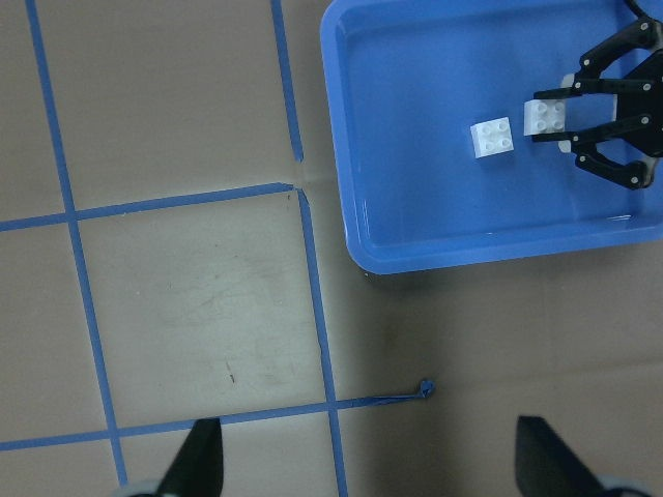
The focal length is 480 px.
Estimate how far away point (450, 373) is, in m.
0.52
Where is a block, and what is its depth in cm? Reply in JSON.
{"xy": [491, 135], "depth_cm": 46.5}
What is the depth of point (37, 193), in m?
0.50
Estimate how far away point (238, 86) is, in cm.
48.3
